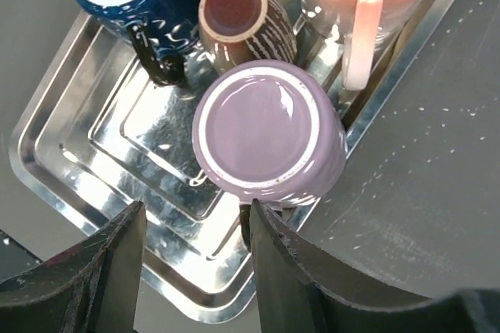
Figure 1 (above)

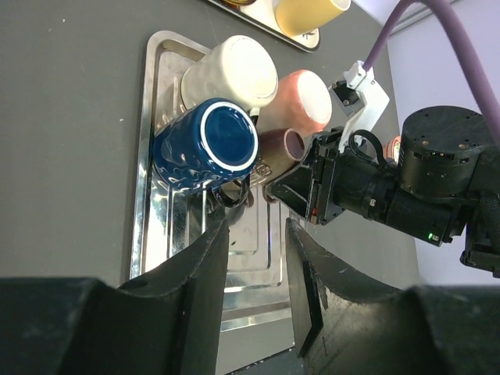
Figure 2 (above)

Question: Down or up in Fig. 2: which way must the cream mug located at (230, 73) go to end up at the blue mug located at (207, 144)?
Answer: Down

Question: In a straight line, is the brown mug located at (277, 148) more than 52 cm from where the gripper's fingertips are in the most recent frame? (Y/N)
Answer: N

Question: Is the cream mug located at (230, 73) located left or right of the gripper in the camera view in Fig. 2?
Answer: Left

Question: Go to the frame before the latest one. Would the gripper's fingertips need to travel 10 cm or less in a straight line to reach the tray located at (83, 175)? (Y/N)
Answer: N

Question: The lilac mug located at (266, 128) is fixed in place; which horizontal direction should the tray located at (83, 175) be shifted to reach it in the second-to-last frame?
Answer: Right

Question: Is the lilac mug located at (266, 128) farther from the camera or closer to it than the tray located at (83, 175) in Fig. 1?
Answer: Closer

